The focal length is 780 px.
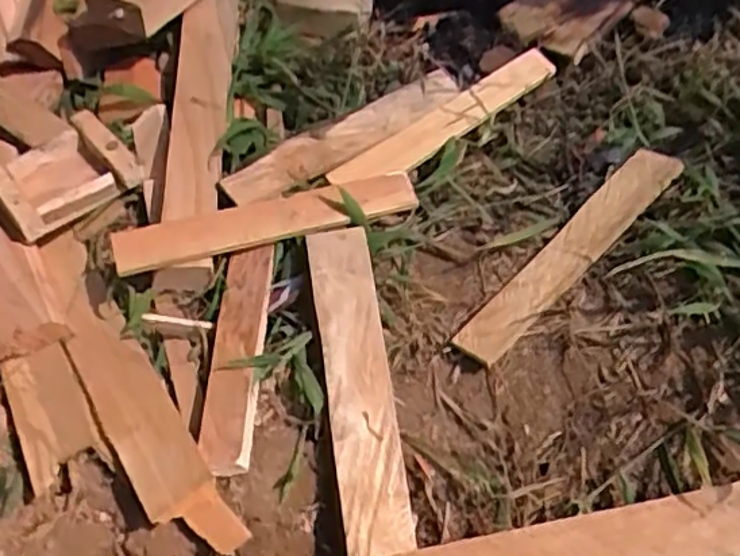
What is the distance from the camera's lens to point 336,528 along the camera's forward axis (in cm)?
60.8

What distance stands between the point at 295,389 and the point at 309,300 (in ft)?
0.263

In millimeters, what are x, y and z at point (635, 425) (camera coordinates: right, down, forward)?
(200, 112, 588)

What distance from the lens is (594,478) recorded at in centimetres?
58.2

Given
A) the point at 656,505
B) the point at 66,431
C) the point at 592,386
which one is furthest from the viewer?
the point at 66,431

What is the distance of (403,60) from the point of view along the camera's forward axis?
34.51 inches

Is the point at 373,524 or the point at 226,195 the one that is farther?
the point at 226,195

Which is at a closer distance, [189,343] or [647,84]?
[189,343]

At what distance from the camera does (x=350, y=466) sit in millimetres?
607

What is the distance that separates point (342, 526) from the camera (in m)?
0.595

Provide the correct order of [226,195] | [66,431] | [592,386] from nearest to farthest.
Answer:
[592,386] < [66,431] < [226,195]

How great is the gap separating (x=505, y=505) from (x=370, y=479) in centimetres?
10.4

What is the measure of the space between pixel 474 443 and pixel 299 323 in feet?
0.608

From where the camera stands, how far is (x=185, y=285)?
0.730m

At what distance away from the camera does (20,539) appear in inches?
25.44

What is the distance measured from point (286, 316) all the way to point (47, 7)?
67.2 cm

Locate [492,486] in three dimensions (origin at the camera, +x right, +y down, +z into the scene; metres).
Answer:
(0.095, 0.162, 0.606)

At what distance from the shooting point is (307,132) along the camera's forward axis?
82.3cm

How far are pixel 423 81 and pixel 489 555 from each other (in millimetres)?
483

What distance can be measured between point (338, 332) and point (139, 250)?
0.205 metres

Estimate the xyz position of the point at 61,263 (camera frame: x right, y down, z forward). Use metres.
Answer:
(-0.319, -0.015, 0.805)

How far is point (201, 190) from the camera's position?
2.591 ft

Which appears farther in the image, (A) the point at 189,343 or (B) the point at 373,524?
(A) the point at 189,343
